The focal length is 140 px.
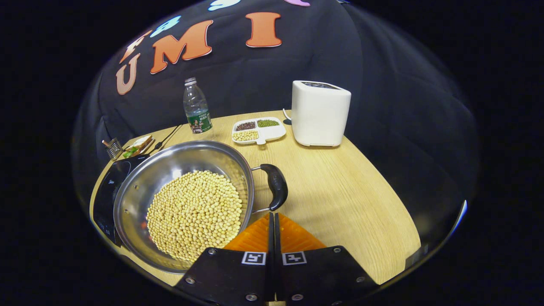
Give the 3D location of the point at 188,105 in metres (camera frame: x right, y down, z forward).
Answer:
(-0.199, -0.131, 0.264)

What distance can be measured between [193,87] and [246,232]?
1.119 ft

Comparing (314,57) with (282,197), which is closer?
(282,197)

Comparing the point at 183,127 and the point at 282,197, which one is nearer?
the point at 282,197

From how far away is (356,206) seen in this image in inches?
6.99

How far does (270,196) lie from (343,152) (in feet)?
0.69

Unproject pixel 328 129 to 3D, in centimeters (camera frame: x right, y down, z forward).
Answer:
(12.5, -5.9, 28.0)

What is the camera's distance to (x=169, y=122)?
0.55 meters

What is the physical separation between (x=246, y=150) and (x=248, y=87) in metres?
0.40

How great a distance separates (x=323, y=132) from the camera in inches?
11.24

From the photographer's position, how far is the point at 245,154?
0.32 metres

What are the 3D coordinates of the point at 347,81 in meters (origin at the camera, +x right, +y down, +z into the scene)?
(0.384, -0.422, 0.532)

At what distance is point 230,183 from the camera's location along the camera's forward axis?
0.734ft

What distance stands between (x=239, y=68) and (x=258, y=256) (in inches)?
26.16

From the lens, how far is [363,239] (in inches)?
4.94

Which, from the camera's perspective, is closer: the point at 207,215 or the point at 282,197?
the point at 282,197

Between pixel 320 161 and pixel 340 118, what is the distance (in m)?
0.12

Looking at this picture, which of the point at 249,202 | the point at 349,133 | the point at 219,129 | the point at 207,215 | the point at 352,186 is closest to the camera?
the point at 249,202

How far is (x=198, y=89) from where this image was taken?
0.860 ft

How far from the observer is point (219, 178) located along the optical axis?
0.770ft

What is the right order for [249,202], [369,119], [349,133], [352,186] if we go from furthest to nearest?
[349,133] → [369,119] → [352,186] → [249,202]

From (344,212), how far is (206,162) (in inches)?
10.46

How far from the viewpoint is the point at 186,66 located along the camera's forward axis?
0.41 m
